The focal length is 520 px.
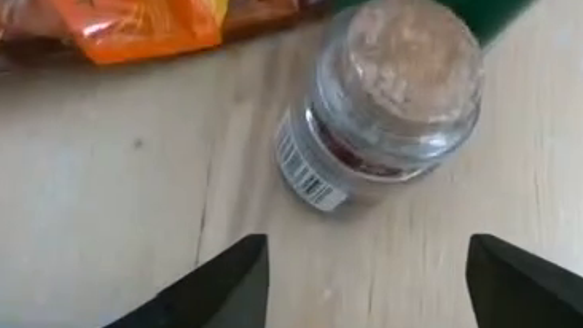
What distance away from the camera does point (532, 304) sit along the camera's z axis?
7.5cm

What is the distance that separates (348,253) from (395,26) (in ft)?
0.227

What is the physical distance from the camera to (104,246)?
0.136 meters

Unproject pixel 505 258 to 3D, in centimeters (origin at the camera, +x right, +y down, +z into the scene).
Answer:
(3.7, 1.6, 8.6)

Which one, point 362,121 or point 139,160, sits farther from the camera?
point 139,160

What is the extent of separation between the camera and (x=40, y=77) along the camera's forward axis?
14.7 centimetres

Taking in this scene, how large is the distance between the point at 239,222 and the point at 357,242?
0.035 meters

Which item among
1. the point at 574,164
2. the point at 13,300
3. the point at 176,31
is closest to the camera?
the point at 13,300

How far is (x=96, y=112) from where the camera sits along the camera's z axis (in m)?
0.147

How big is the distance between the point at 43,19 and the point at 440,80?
0.319 feet

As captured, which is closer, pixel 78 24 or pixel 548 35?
pixel 78 24

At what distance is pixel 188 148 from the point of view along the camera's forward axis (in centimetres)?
14.9

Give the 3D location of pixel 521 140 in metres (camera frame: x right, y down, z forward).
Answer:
(0.079, -0.008, 0.174)

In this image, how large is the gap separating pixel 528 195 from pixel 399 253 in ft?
0.170

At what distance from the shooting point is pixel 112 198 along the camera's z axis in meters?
0.140

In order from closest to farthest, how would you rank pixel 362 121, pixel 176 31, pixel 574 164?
pixel 362 121 → pixel 176 31 → pixel 574 164

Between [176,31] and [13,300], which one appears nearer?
[13,300]

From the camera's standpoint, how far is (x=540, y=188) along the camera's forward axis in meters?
0.170

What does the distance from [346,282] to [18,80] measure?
10.8 cm

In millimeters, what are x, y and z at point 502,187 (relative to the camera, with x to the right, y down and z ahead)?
(69, 8, 167)

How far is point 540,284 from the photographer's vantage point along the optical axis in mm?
76

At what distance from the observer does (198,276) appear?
0.083m
